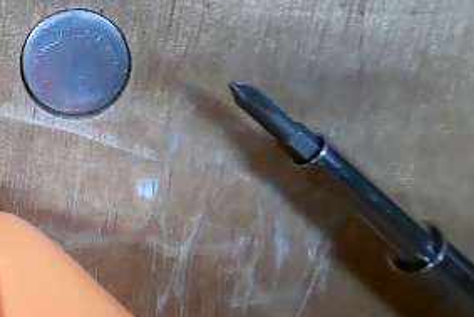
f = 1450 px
the dark screwdriver shaft seen at (x=387, y=222) camera depth - 15.6 cm
camera range to the round silver metal disc seen at (x=76, y=62) - 15.8 cm
est. distance the dark screwdriver shaft seen at (x=387, y=222) to the round silver metal disc seen at (x=76, y=62) - 3.8 cm
the round silver metal disc seen at (x=76, y=62) grip opening - 1.2 cm
